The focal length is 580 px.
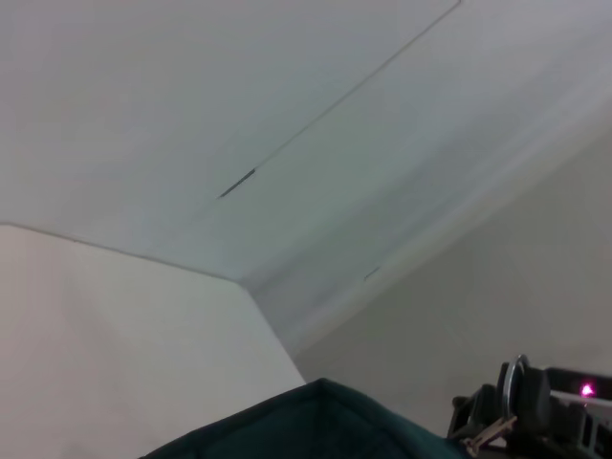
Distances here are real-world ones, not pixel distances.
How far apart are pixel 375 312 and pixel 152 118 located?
118.1 cm

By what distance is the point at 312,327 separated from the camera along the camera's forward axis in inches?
52.04

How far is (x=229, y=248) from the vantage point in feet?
2.23

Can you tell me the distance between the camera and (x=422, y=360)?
58.85 inches

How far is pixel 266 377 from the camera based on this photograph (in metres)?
0.69

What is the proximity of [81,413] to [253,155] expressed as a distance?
25.9 cm

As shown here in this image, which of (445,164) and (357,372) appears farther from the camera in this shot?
(357,372)

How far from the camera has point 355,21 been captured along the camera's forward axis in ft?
1.48

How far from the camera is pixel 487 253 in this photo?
148.3 centimetres

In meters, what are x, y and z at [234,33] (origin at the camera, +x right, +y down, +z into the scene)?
(-0.043, -0.132, 0.388)

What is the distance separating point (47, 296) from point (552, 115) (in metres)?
0.86

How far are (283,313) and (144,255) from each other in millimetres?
513

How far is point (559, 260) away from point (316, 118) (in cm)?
112.7

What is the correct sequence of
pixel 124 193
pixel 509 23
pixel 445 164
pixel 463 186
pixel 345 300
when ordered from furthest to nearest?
pixel 345 300, pixel 463 186, pixel 445 164, pixel 509 23, pixel 124 193

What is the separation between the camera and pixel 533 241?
146.8cm

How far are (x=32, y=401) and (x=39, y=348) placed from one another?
43mm

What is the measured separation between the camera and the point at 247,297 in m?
0.80

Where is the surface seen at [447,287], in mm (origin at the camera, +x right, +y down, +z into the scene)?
(376, 141, 1493)

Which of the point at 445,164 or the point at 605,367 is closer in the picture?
the point at 445,164

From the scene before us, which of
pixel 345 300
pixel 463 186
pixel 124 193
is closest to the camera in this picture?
pixel 124 193

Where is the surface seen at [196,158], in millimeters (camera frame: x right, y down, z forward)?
(-85, -61, 483)

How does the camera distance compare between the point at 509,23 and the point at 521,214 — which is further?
the point at 521,214

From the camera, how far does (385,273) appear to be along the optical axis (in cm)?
129.3
